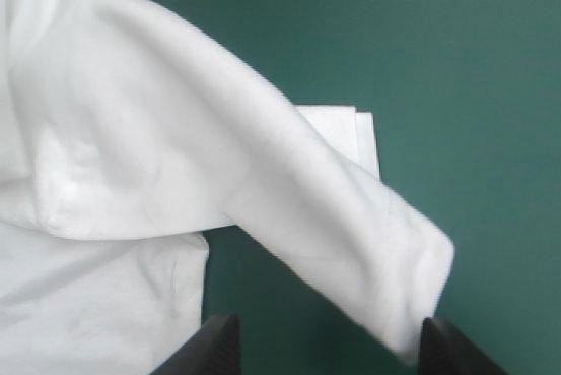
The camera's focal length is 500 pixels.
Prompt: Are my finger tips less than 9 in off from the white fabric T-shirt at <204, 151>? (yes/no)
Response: yes

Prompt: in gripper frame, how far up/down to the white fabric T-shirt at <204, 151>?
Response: 1.2 in up

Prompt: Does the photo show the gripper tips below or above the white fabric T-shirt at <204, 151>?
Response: below

